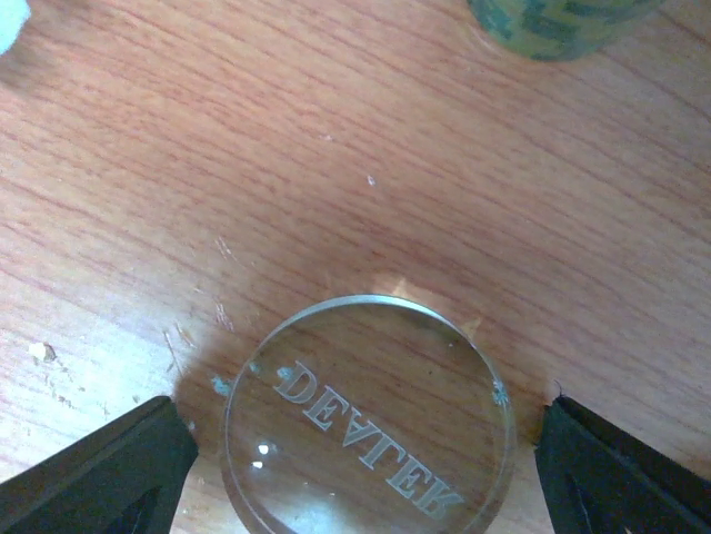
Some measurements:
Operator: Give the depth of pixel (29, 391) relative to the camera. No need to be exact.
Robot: 97mm
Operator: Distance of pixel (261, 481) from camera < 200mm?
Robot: Yes
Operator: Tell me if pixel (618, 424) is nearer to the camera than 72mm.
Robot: No
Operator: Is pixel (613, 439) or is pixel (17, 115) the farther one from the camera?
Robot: Pixel (17, 115)
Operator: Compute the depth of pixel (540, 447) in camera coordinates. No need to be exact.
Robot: 92mm
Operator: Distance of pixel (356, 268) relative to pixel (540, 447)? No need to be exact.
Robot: 55mm
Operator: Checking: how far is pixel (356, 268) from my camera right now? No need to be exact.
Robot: 95mm
